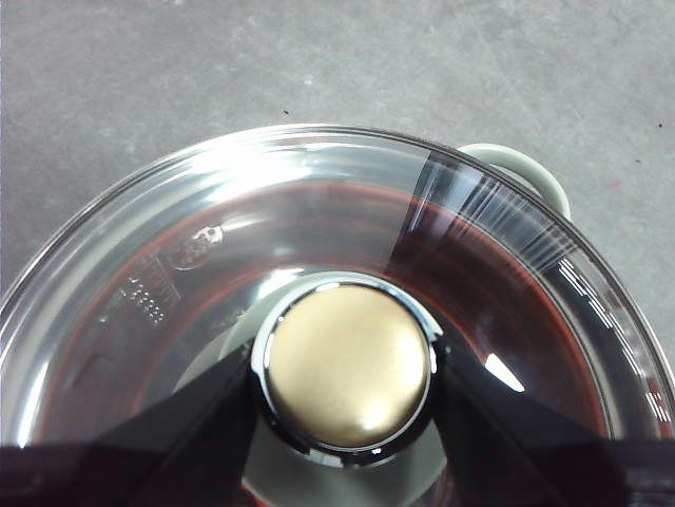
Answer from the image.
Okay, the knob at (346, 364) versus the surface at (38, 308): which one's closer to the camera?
Closer: the knob at (346, 364)
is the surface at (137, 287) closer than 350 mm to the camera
Yes
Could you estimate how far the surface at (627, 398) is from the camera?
18.4 cm or so.
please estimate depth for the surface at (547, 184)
23.9 cm, roughly.
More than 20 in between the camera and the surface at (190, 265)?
No
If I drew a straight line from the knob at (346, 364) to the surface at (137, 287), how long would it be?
approx 12.1 cm
